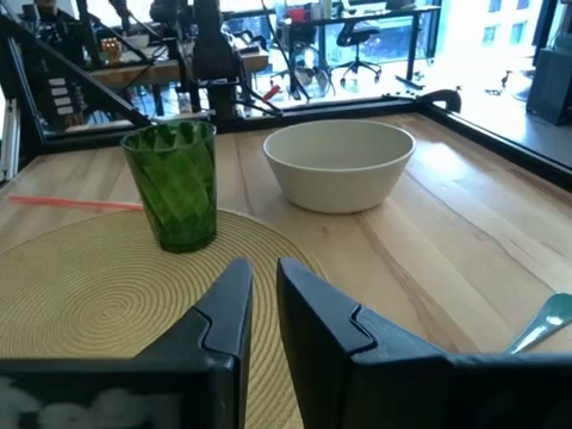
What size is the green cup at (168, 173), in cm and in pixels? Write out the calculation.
Real size ≈ 13.0 cm
Edge pixels: (168, 124), (170, 250)
Size in pixels = √((170 − 168)² + (250 − 124)²) = 126 px
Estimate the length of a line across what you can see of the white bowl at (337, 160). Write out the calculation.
Real size ≈ 13.6 cm
Edge pixels: (271, 166), (404, 166)
Size in pixels = 404 − 271 = 133 px
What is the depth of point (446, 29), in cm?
386.0
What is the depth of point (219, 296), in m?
0.080
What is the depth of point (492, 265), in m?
0.330
